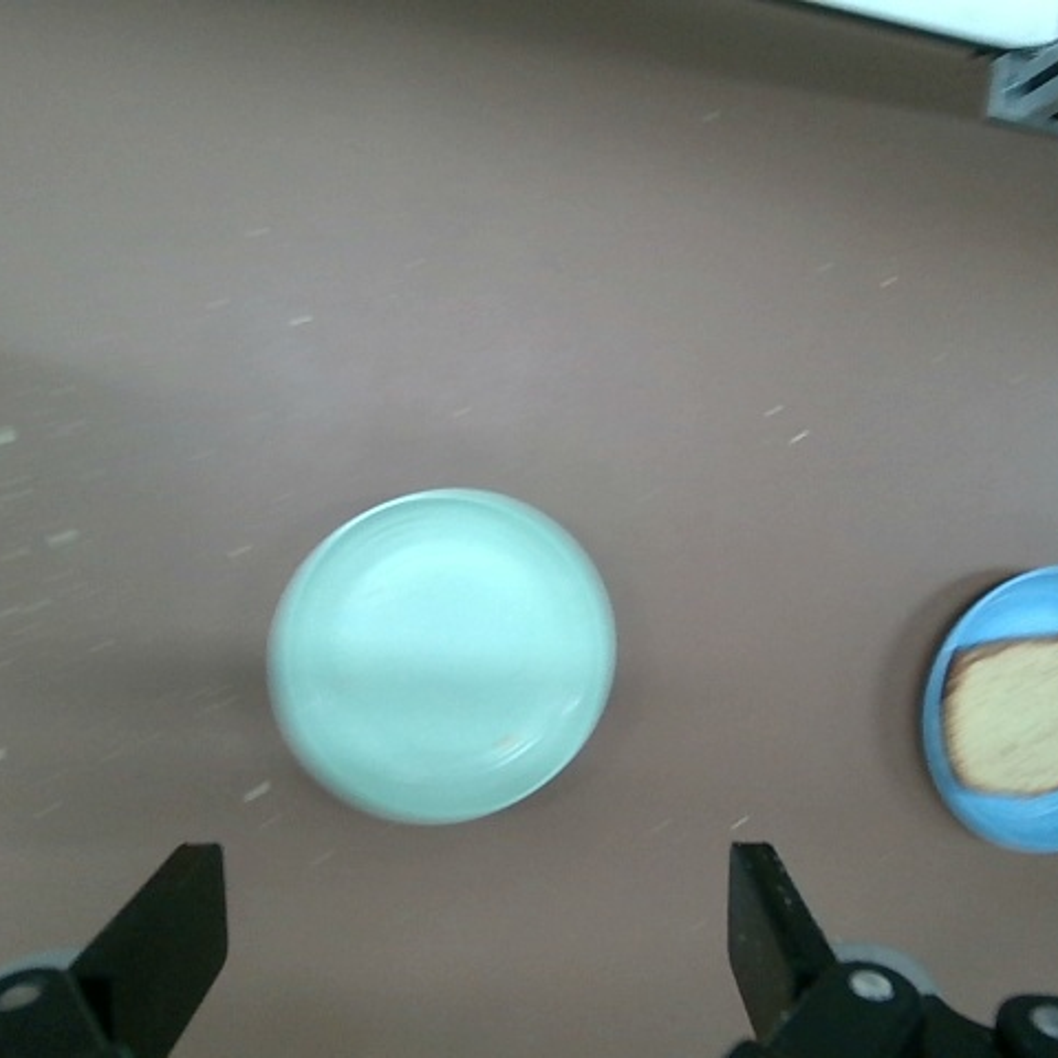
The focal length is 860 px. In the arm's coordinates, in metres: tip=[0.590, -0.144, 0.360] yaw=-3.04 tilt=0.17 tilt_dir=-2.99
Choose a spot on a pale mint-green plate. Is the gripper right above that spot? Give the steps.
Pale mint-green plate: pixel (441, 655)
Where the gripper would land: (415, 596)
Error right in the image: about 0.015 m
Error up in the image: about -0.038 m
Image right, in the arm's axes = (cos(yaw), sin(yaw)) = (cos(-3.04), sin(-3.04)) = (-0.995, -0.101)
Image up, in the arm's axes = (-sin(yaw), cos(yaw)) = (0.101, -0.995)
Move = error right * image right + error up * image up = 0.015 * (-0.995, -0.101) + (-0.038) * (0.101, -0.995) = (-0.019, 0.036) m
Target = tip + move = (0.590, -0.144) + (-0.019, 0.036) = (0.571, -0.108) m
Length of the move = sqrt((-0.019)^2 + 0.036^2) = 0.041 m
Lined up (within 0.02 m)? 0.041 >= 0.02, so no
